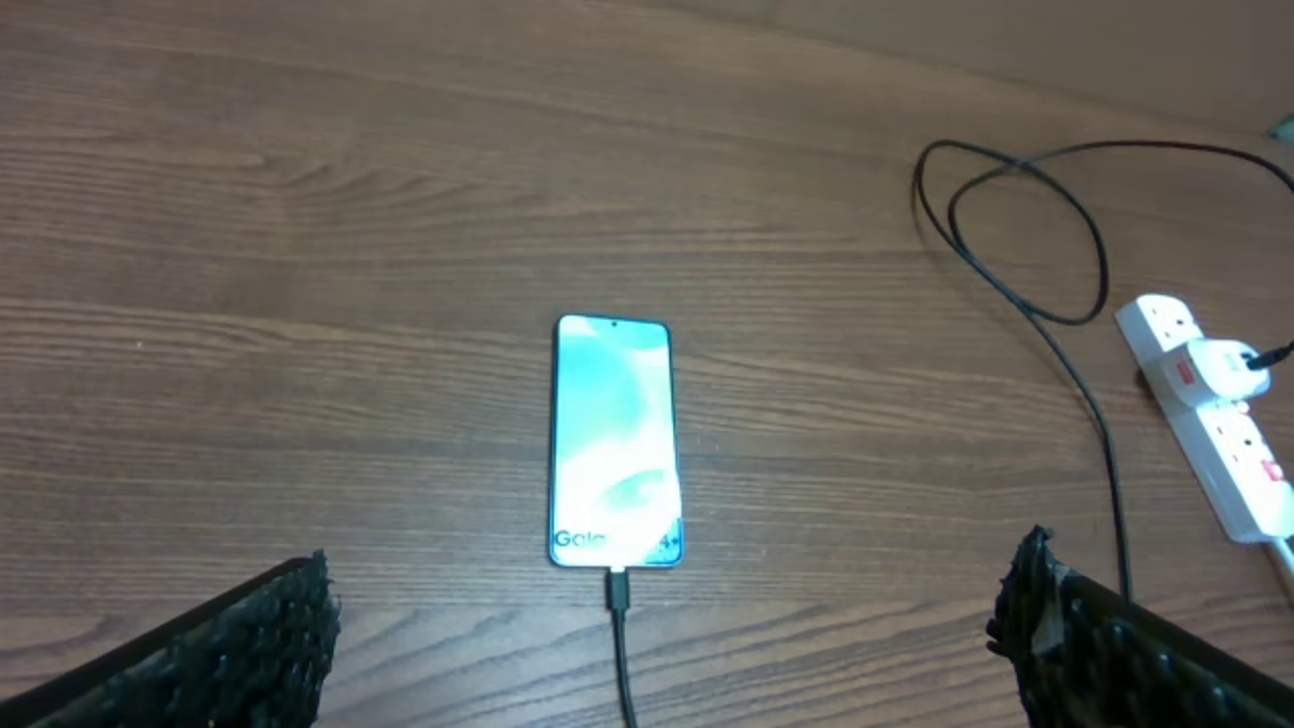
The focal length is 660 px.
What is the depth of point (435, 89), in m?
0.490
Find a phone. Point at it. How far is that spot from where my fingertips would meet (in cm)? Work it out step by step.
Where the fingertips would meet: pixel (641, 597), depth ≈ 9.5 cm
Phone: pixel (617, 492), depth ≈ 37.7 cm
Ahead = object depth − fingertip depth = 37.7 − 9.5 = 28.2 cm
Right of the fingertips ≈ -1.7 cm
Down from the fingertips ≈ 3.9 cm
Total distance = √(ahead² + right² + down²) = √(28.2² + (-1.7)² + 3.9²) = 28.5 cm
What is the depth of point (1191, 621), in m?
0.446
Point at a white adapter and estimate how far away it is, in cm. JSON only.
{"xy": [1202, 381], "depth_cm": 49.5}
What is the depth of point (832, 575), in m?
0.395
